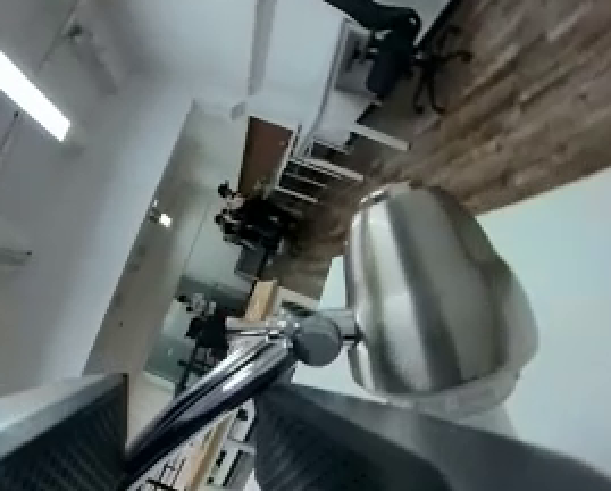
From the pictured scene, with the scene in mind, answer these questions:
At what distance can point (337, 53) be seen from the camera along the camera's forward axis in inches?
100.63

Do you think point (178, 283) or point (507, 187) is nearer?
point (507, 187)

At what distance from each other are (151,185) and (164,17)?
76.93 inches

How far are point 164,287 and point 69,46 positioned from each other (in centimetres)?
344.9

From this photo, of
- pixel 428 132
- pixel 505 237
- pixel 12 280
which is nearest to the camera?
pixel 505 237

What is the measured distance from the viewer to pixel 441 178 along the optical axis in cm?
208.5

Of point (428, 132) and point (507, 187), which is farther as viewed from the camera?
point (428, 132)

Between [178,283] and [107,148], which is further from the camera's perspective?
[178,283]

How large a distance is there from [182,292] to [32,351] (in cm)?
228.9

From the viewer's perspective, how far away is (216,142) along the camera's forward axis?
505.1cm

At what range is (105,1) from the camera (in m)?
2.50

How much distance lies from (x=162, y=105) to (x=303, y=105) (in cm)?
181.2

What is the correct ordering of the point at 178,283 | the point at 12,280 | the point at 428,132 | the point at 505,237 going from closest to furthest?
the point at 505,237 < the point at 428,132 < the point at 12,280 < the point at 178,283

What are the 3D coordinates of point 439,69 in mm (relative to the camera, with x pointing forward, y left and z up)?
(2404, -1054, 1257)

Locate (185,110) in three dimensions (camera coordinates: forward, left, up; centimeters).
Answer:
(393.1, 146.6, 173.9)

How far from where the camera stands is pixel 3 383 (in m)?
3.04

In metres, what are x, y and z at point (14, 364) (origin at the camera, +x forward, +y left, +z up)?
(3.112, 3.463, -1.626)

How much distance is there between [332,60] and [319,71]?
0.91 meters

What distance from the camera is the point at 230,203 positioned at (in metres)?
5.01

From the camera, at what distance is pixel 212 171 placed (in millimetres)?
5033

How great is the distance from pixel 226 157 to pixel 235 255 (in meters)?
1.54

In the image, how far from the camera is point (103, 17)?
2.67m

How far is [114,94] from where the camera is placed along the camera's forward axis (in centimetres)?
369.0
